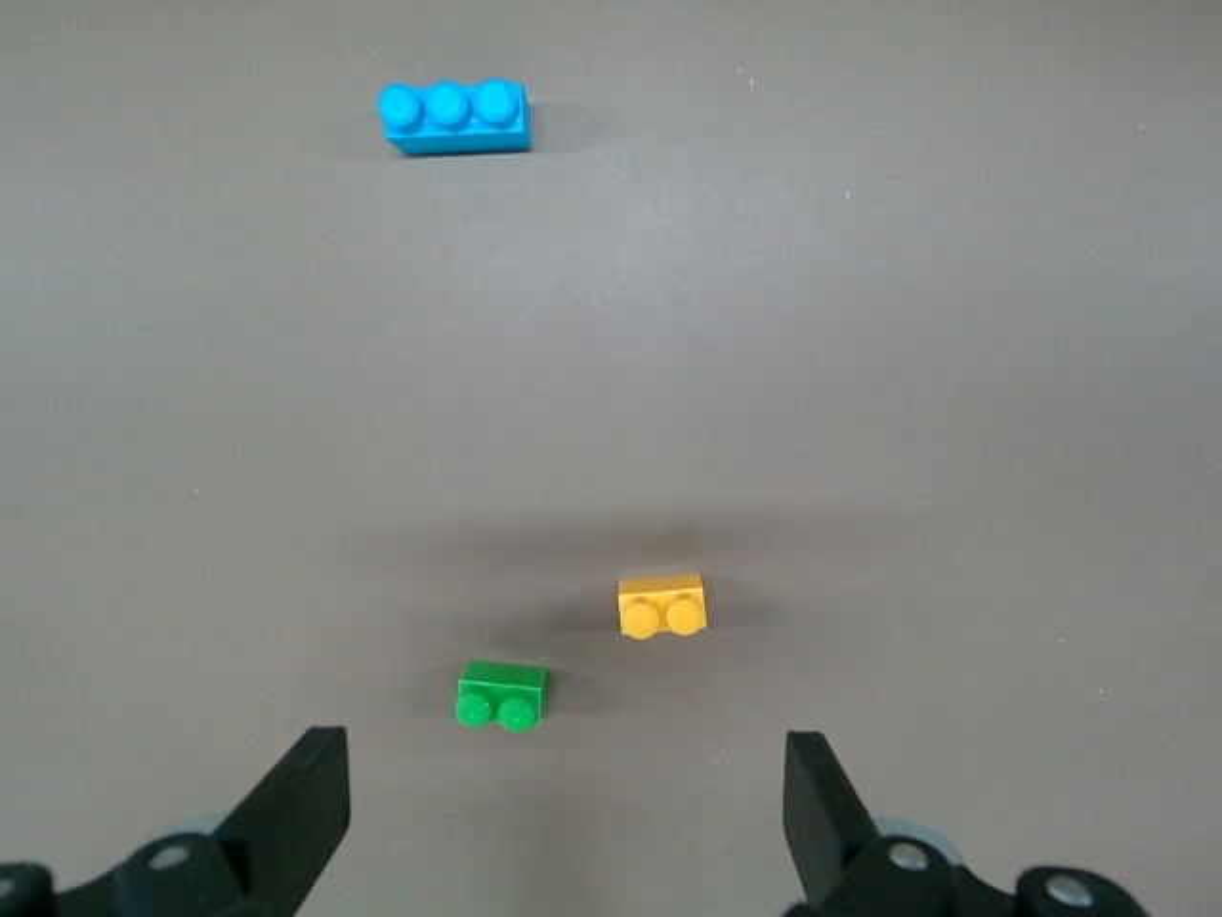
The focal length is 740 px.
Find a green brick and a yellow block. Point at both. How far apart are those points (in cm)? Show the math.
Green brick: at (505, 694), depth ≈ 53.1 cm
Yellow block: at (661, 608), depth ≈ 53.8 cm
Difference across the image ≈ 12.8 cm
Depth difference = 53.8 - 53.1 = 0.7 cm
Total distance = √(difference across the image² + depth difference²) = √(12.8² + 0.7²) = 12.8 cm
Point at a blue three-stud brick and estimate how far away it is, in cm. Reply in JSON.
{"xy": [453, 115], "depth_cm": 47.3}
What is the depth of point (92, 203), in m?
0.53
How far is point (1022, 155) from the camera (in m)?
0.51
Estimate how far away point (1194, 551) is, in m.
0.56
